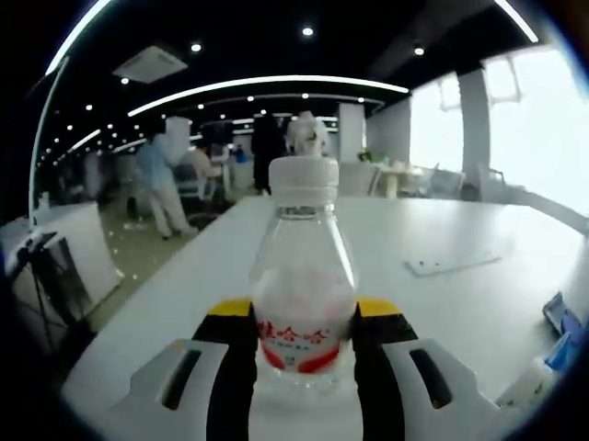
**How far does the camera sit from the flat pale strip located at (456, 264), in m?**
Roughly 0.29 m.

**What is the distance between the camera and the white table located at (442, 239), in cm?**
Approximately 40 cm.

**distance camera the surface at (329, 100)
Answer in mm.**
Estimated at 4990 mm.

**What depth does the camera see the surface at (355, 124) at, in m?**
5.02 m from the camera.

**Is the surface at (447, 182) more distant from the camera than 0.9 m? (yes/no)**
yes

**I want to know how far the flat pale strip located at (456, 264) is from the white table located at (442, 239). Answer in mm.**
Roughly 129 mm in a straight line.

